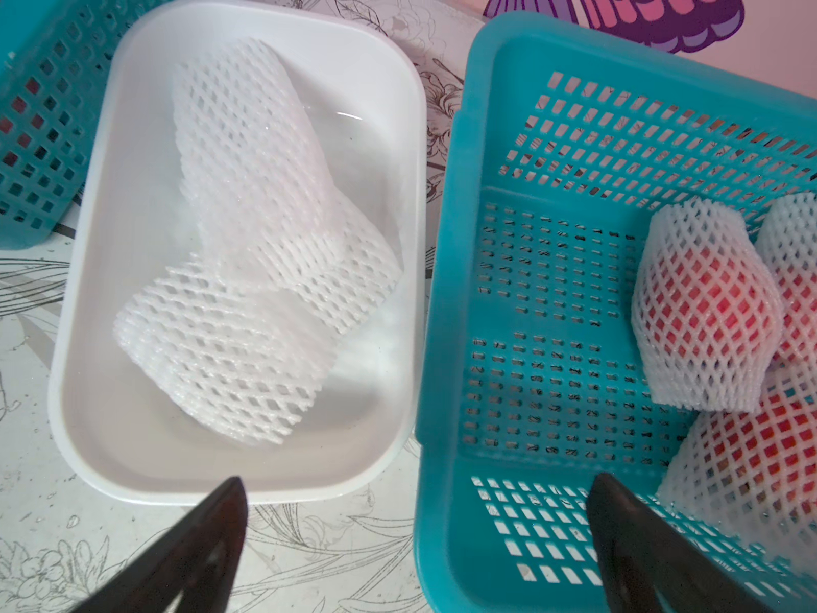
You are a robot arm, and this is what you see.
[request] To bring the matching basket at pixel (546, 132) over to the white tray at pixel (94, 423), does the robot need to move it down or up in the image?
[reply] Down.
[request] right or left: where does the white tray at pixel (94, 423) have to go to get to the matching basket at pixel (546, 132)?
[reply] Right.
